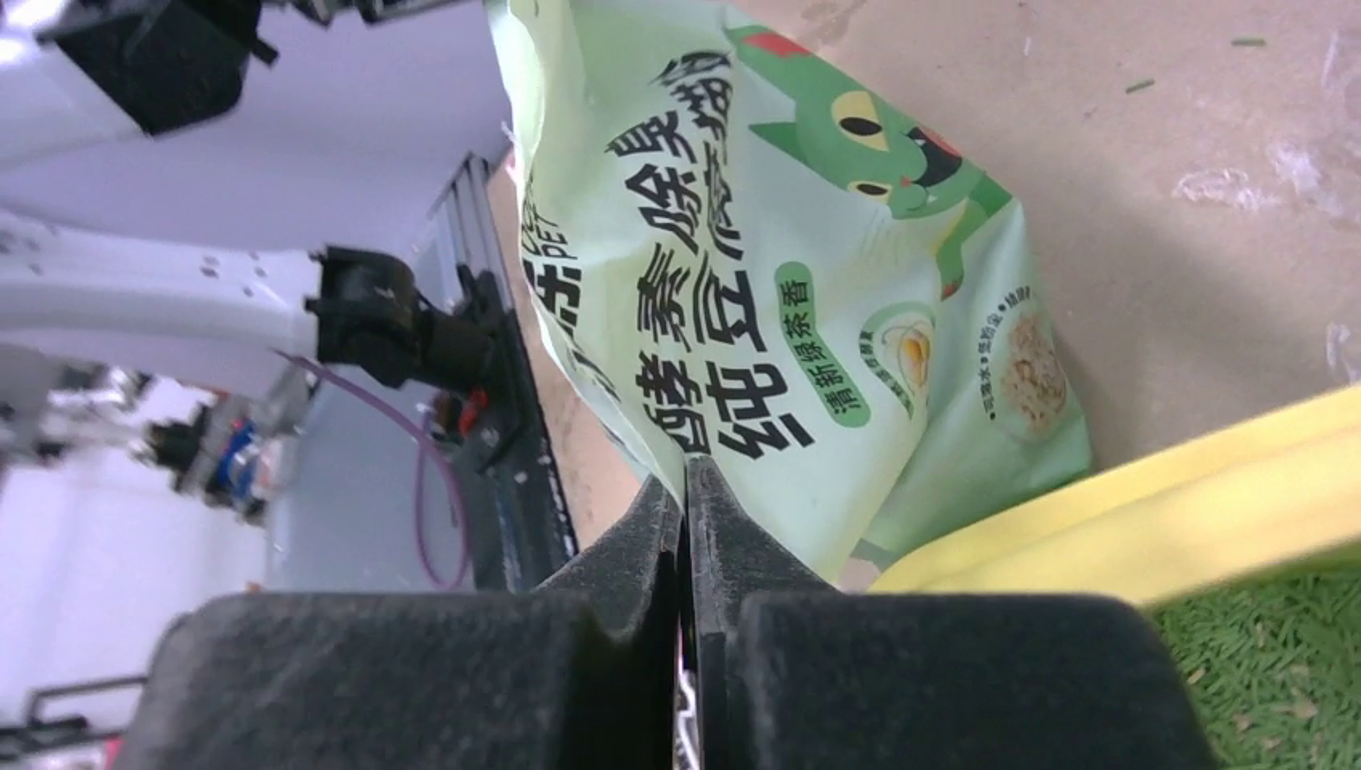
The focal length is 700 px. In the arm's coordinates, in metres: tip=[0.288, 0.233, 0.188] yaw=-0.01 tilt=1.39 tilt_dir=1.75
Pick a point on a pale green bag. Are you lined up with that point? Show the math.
Pale green bag: pixel (777, 252)
Spot straight below the gripper: (792, 499)
Offset right in the image ≈ 0.001 m
Offset up in the image ≈ 0.073 m
Image right, in the arm's axes = (cos(yaw), sin(yaw)) = (cos(-0.01), sin(-0.01)) = (1.000, -0.010)
Image up, in the arm's axes = (-sin(yaw), cos(yaw)) = (0.010, 1.000)
Move = offset right × image right + offset up × image up = 0.001 × (1.000, -0.010) + 0.073 × (0.010, 1.000) = (0.002, 0.073) m
Target = tip + move = (0.288, 0.233) + (0.002, 0.073) = (0.290, 0.306) m
Length of the move = √(0.002² + 0.073²) = 0.073 m
Lined up (within 0.02 m)? 0.073 ≥ 0.02, so no
